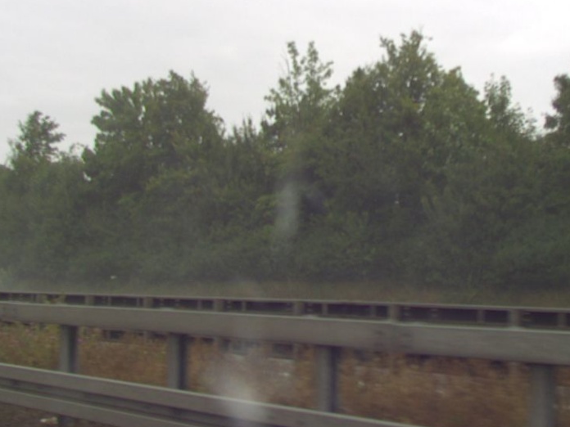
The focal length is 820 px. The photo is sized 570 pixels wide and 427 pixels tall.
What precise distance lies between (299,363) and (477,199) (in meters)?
24.5

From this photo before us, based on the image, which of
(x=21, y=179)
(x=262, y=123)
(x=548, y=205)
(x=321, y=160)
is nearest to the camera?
(x=548, y=205)

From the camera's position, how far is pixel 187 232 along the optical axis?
143 feet

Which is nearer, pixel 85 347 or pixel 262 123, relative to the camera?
pixel 85 347

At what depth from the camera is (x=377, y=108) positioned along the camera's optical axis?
1494 inches

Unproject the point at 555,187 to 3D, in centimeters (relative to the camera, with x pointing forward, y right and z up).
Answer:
(3252, 1082, 101)

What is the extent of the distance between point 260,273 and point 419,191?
32.0ft

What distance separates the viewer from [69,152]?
2437 inches

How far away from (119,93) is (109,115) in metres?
1.49

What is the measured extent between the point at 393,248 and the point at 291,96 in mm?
9614

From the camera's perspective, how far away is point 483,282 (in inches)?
1236

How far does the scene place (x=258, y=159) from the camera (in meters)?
42.5

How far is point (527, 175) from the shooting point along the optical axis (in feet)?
105

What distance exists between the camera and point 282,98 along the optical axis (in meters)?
39.9

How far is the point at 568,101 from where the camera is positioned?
3100 centimetres

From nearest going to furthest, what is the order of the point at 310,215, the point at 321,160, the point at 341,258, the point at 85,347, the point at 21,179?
the point at 85,347 < the point at 341,258 < the point at 321,160 < the point at 310,215 < the point at 21,179

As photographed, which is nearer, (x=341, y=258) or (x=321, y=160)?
(x=341, y=258)

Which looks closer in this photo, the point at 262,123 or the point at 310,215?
the point at 310,215

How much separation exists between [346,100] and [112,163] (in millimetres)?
17917

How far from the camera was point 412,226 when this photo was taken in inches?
1342

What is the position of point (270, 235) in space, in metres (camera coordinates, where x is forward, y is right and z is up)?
(40.70, -0.69, -1.05)

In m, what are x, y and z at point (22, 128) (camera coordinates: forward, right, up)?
(60.88, -19.31, 6.10)

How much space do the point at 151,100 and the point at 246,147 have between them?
22.7ft
